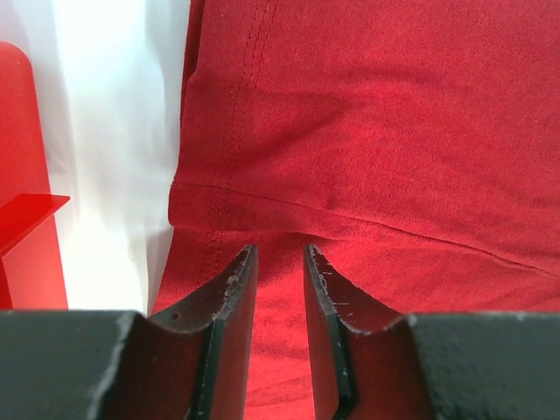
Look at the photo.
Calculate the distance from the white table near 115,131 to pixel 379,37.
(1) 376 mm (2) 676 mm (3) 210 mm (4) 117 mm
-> 4
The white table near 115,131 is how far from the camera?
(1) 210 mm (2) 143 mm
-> 2
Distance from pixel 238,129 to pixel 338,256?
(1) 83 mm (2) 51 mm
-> 1
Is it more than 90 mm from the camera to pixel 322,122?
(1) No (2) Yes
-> 2
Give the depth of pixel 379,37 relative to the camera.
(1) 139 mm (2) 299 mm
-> 1
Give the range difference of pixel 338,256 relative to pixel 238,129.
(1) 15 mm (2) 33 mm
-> 2
